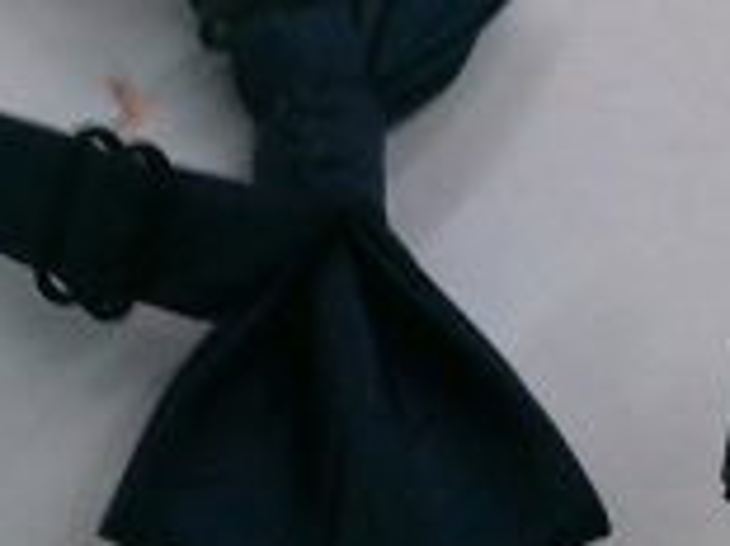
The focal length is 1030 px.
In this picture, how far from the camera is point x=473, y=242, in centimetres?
approx. 14.9 cm
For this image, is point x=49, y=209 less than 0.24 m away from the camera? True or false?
true
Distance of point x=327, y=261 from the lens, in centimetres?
approx. 12.5 cm
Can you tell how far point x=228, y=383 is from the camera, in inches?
approx. 5.0 in
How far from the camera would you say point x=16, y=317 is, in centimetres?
approx. 13.2 cm
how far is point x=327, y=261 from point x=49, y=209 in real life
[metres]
approx. 0.034 m
